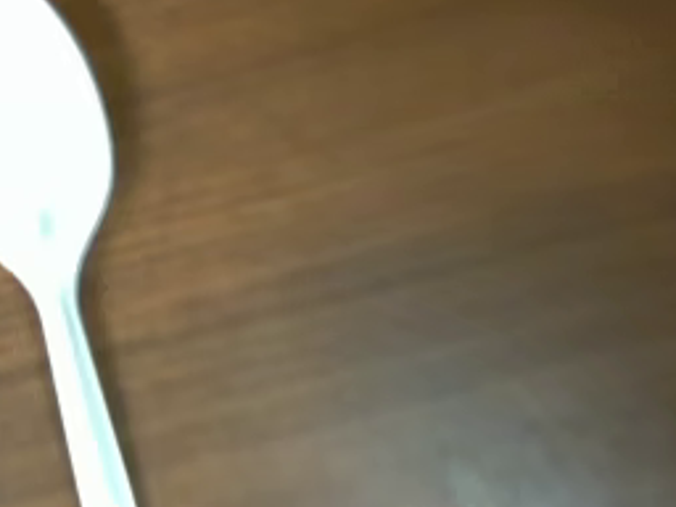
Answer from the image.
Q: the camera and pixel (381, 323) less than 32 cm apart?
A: Yep.
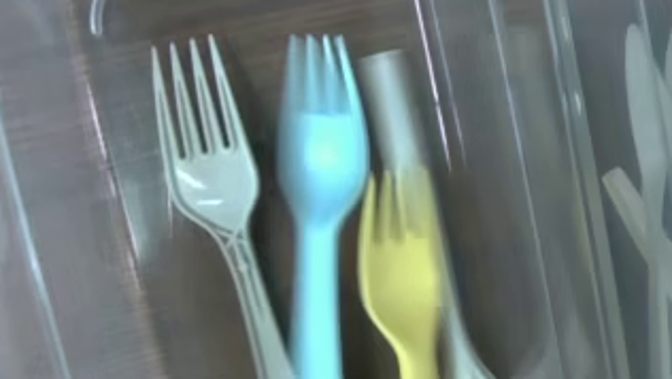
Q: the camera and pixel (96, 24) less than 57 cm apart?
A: Yep.
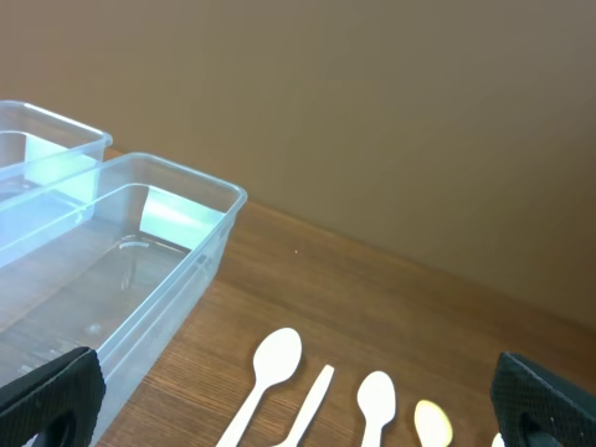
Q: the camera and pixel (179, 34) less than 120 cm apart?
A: Yep.
